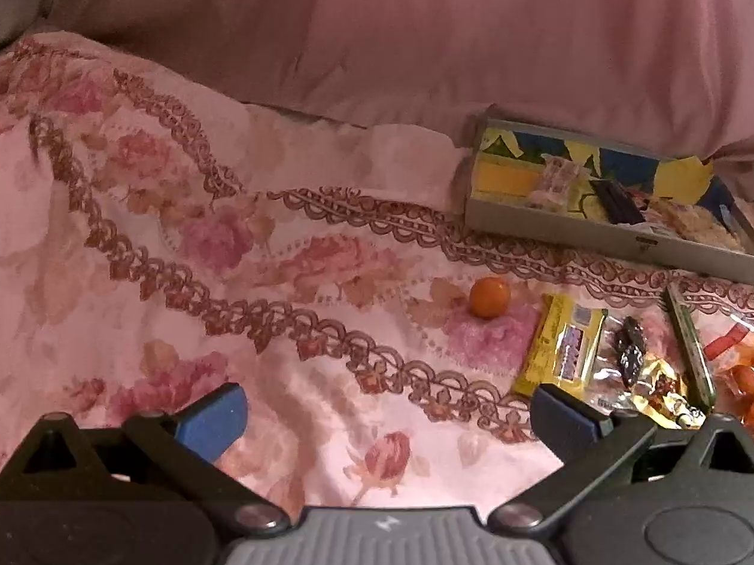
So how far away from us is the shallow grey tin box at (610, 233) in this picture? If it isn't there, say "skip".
15.1 inches
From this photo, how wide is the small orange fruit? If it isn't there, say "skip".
1.3 inches
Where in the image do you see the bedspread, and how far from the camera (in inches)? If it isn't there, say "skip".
(143, 236), 16.1 inches
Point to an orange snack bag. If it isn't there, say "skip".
(752, 379)
